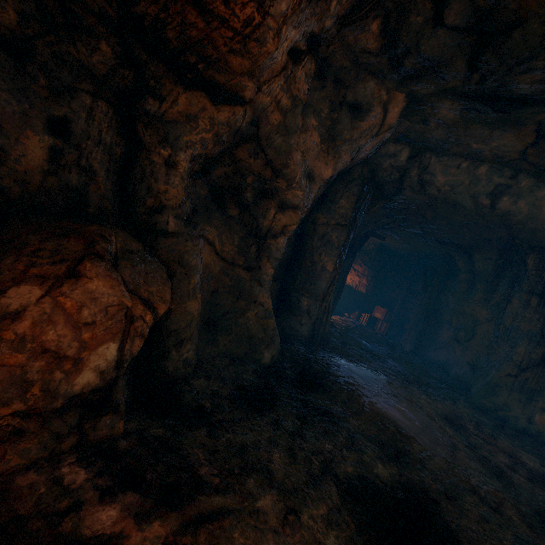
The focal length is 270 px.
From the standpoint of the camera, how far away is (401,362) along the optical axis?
28.6 ft

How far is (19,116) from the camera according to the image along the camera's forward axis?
2.60 m

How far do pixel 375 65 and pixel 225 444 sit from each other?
501cm

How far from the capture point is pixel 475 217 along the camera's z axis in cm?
702

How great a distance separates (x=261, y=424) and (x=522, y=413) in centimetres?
694

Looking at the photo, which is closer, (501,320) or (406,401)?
(406,401)

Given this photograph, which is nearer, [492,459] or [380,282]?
[492,459]

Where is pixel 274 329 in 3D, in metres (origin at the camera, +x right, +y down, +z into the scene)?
(0.04, 1.00, 4.76)

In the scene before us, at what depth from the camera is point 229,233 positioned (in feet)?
15.2

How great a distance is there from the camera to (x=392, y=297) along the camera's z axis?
15719mm

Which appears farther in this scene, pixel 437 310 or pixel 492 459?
pixel 437 310

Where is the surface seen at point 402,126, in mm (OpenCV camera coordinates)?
(2656, -2987, 5574)

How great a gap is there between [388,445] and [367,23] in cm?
503

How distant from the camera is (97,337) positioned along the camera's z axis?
69.9 inches

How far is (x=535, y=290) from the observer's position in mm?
7098

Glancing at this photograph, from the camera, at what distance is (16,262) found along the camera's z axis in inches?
67.0

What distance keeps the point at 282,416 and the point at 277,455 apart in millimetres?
691

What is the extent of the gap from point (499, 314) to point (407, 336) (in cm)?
447

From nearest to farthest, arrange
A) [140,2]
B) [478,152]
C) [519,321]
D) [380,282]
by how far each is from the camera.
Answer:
[140,2] → [478,152] → [519,321] → [380,282]

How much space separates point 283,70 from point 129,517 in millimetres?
4203

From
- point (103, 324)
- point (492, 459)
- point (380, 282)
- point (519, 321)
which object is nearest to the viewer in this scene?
point (103, 324)

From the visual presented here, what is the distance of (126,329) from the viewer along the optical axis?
1.92 m

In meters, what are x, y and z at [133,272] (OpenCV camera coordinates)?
(-1.17, 0.00, 2.29)
